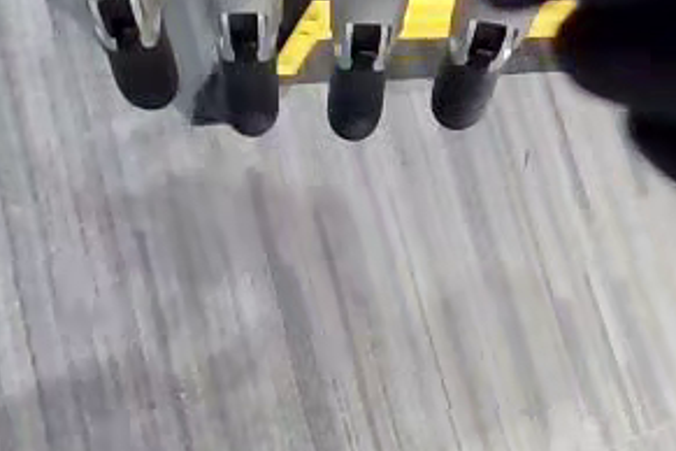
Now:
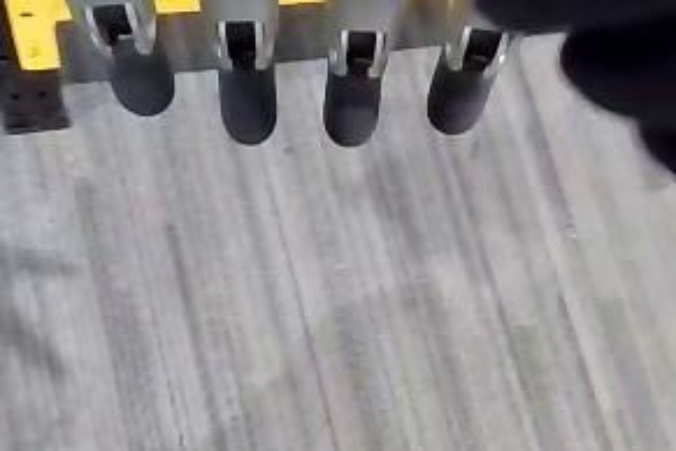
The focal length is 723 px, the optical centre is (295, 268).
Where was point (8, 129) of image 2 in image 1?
[193, 120]
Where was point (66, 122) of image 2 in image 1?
hidden
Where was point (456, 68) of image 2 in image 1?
on the gripper
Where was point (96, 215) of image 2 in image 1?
[262, 196]
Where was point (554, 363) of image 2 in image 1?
[584, 327]
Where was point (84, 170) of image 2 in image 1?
[253, 160]
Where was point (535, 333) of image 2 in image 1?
[570, 304]
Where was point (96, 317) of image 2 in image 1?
[268, 280]
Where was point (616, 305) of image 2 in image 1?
[621, 284]
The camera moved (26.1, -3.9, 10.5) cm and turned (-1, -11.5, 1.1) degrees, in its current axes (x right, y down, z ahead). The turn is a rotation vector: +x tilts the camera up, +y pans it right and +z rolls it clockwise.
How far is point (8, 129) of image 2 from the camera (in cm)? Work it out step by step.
Match in image 1: (193, 120)
Lens distortion: small
With the camera's turn undone = (193, 120) rotated by (1, 11.5, -1.1) degrees = (336, 109)
Shift in x = 336 - 8 = 328 px
Pixels from centre = 336 - 295 = 41 px
Depth = (focal length * move right - pixels from centre * move ahead) / shift = (723 * 26.1 - 41 * 10.5) / 328 = (18870.3 - 430.5) / 328 = 18439.8 / 328 = 56.2 cm
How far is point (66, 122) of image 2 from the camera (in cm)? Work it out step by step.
Match in image 1: hidden, so can't triangulate
Depth by eye: about 56.7 cm
